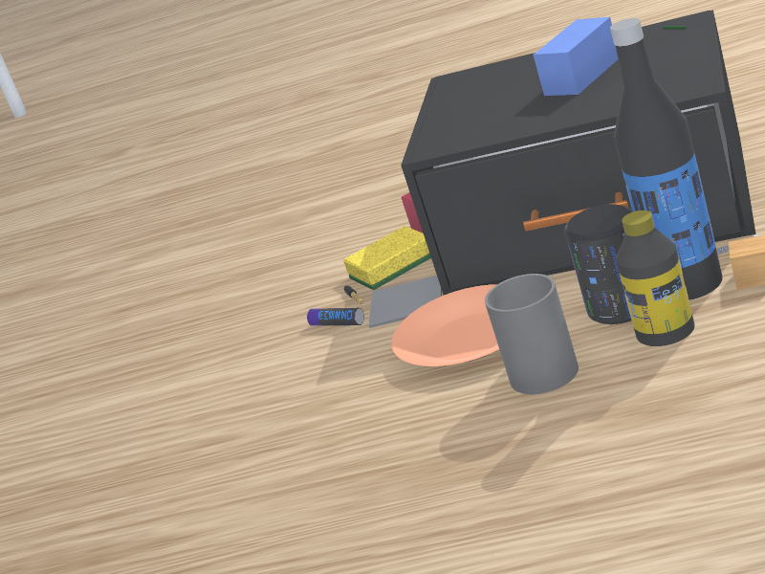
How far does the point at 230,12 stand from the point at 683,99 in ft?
6.33

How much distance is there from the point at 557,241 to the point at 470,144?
5.82 inches

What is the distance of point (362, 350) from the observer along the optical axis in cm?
162.7

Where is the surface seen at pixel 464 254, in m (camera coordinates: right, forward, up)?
(0.095, 1.641, 0.037)

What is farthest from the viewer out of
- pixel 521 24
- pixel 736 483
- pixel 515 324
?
pixel 521 24

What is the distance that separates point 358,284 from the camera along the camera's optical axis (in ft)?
5.86

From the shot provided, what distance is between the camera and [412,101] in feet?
7.67

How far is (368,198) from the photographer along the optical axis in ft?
6.65

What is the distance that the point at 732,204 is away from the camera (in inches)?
61.40

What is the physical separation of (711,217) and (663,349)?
0.700 feet

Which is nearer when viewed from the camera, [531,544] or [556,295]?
[531,544]

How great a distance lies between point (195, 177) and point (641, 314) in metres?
1.09

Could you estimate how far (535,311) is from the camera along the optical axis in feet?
4.56

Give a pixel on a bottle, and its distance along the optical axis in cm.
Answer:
(653, 282), 140.6 cm

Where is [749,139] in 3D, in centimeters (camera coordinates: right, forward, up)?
(46.9, 181.1, 18.9)

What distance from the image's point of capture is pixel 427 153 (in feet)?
5.31

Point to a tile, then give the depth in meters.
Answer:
(402,300), 1.700 meters

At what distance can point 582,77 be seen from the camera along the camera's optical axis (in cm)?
164.1

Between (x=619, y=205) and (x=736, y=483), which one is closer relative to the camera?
(x=736, y=483)
